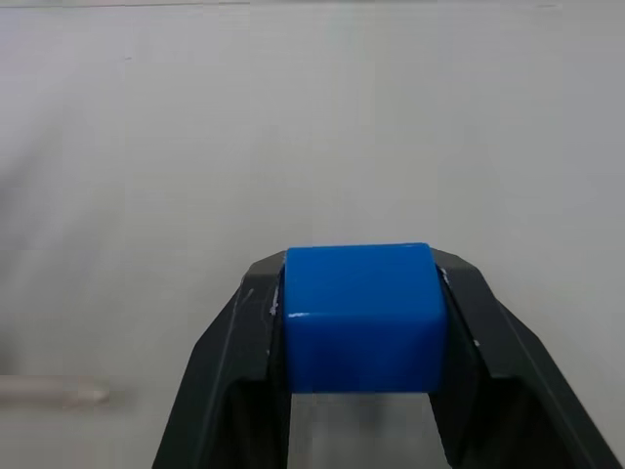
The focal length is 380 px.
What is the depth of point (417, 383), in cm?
7.1
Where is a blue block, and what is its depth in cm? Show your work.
Location: (365, 315)
Edge pixels: (285, 318), (445, 318)
Span in pixels = 445 − 285 = 160 px
True span ≈ 2.8 cm
Depth = focal length × true span / span in pixels = 380 × 2.8 / 160 = 6.7 cm
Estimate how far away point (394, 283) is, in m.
0.069
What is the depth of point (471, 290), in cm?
6.7
